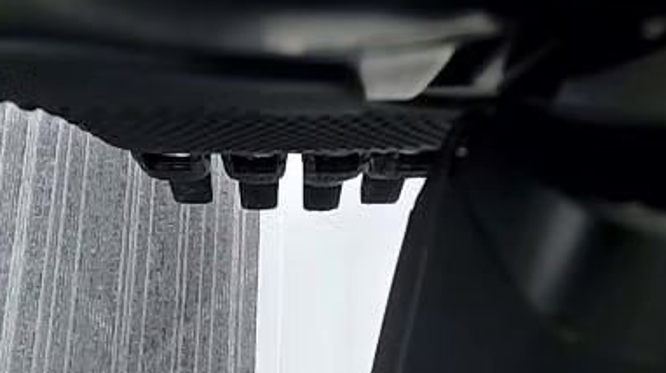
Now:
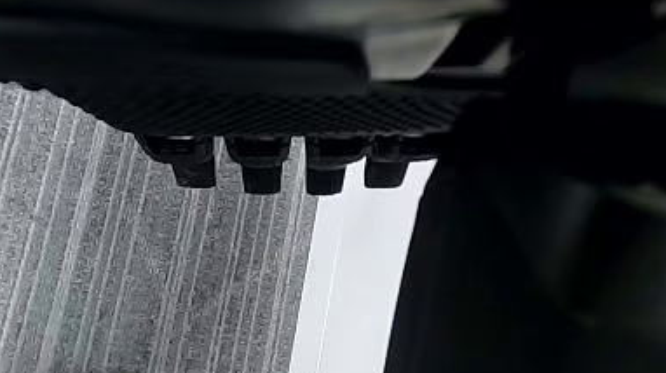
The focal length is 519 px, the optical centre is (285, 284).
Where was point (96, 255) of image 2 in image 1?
[36, 318]
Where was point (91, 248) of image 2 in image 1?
[30, 312]
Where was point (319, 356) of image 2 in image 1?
out of view
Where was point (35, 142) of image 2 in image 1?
out of view
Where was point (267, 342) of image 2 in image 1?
out of view
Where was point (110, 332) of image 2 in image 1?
out of view
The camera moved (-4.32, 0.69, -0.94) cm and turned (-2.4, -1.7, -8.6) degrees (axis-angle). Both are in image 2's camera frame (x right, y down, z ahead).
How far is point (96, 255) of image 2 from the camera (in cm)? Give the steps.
Match in image 1: (36, 318)
Lens distortion: small
With the camera's turn undone = (36, 318) rotated by (2.4, 1.7, 8.6) degrees = (54, 260)
Disparity in x = 54 - 96 = -42 px
Pixels from centre = 54 - 285 = -231 px
Depth = (focal length · move right - pixels from centre · move ahead) / disparity = (519 · (-4.32) - (-231) · (-0.94)) / (-42) = (-2242.08 - 217.14) / (-42) = -2459.22 / (-42) = 58.6 cm
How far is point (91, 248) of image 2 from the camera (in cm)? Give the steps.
Match in image 1: (30, 312)
Lens distortion: small
With the camera's turn undone = (30, 312) rotated by (2.4, 1.7, 8.6) degrees = (49, 253)
Disparity in x = 49 - 91 = -42 px
Pixels from centre = 49 - 285 = -236 px
Depth = (focal length · move right - pixels from centre · move ahead) / disparity = (519 · (-4.32) - (-236) · (-0.94)) / (-42) = (-2242.08 - 221.84) / (-42) = -2463.92 / (-42) = 58.7 cm
